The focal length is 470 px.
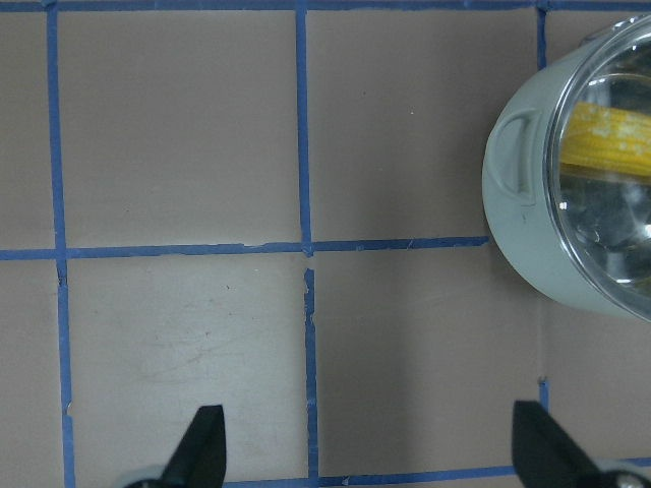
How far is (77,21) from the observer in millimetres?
453

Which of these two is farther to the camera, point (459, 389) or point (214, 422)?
point (459, 389)

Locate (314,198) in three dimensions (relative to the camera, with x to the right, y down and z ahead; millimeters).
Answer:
(-13, -47, 470)

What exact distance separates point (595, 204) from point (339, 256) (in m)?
0.247

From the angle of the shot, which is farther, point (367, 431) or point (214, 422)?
point (367, 431)

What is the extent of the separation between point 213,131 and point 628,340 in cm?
47.5

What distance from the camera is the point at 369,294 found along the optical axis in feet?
1.557

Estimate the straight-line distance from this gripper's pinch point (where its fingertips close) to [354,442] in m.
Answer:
0.348

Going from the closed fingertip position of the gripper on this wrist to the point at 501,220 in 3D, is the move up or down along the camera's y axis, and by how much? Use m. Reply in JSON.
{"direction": "up", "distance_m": 0.081}

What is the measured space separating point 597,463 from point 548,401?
86 mm

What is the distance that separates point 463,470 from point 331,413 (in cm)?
15.0

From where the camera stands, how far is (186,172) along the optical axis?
1.518 ft

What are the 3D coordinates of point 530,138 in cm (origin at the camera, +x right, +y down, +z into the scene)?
(15.3, -8.1, 35.7)

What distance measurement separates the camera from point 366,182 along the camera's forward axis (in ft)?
1.548

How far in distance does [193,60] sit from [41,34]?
0.483 feet

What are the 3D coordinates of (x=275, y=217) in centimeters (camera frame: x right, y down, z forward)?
(-5.3, -2.9, 46.8)

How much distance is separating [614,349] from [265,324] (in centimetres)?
36.1

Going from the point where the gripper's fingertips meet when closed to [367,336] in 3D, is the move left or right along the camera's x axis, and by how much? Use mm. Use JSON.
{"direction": "right", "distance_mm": 27}

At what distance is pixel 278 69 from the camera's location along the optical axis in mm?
464

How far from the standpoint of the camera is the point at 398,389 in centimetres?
47.8

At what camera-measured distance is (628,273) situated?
1.429 ft

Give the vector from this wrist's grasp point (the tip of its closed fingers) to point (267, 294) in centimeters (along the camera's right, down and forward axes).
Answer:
(-7.3, -0.9, 30.9)

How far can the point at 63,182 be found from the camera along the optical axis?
457mm

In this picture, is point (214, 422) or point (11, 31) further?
point (11, 31)

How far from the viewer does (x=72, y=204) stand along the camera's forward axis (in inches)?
18.03
